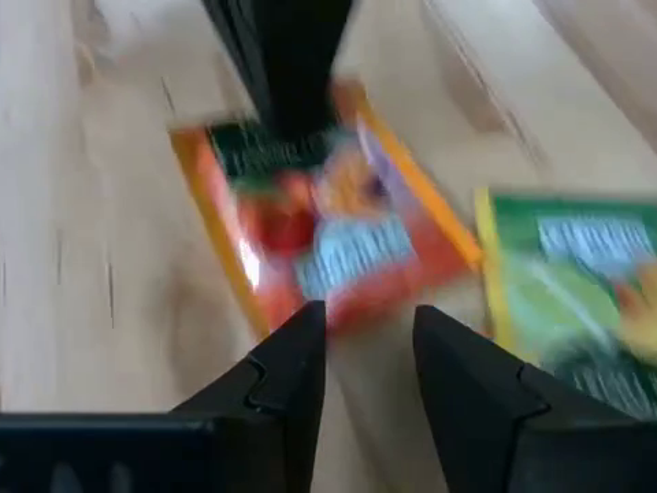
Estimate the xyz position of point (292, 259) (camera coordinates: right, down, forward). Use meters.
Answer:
(-0.009, 0.003, 0.114)

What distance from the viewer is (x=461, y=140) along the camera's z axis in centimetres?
13.9

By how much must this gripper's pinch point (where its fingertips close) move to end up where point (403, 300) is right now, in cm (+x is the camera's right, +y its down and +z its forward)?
(0.6, -0.6, 0.2)

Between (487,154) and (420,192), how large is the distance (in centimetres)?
2.9

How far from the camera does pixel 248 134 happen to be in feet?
0.434

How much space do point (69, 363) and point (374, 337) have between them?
2.84 inches

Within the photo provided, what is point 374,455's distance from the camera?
0.320 feet

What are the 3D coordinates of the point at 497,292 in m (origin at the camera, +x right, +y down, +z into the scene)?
(0.044, 0.012, 0.113)

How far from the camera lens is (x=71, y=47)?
0.149 m

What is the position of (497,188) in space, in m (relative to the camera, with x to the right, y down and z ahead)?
(0.050, -0.017, 0.131)

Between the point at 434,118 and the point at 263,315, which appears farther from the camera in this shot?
the point at 434,118

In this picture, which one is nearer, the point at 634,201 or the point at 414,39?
the point at 634,201

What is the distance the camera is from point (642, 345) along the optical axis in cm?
10.6

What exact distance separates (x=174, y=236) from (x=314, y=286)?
0.134 ft

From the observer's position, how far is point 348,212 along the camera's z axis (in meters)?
0.121

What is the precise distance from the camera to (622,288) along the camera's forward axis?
0.368ft

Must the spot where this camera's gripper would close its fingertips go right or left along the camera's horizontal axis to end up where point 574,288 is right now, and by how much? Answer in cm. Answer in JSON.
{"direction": "right", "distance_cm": 5.1}

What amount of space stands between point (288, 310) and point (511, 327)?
55 mm

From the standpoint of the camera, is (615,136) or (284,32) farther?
(615,136)

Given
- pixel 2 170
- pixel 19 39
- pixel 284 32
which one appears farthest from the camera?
pixel 19 39

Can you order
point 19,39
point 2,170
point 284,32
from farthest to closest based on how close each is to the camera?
point 19,39 → point 2,170 → point 284,32

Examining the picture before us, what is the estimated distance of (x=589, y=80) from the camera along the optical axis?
0.504 ft

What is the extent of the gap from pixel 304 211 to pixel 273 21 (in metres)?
0.047

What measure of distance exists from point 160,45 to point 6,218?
75 mm

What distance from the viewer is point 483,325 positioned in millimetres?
111

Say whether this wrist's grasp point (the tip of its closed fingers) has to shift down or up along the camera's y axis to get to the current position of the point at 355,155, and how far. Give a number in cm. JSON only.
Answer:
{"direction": "up", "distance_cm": 4.7}

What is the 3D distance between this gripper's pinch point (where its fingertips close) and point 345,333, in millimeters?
8
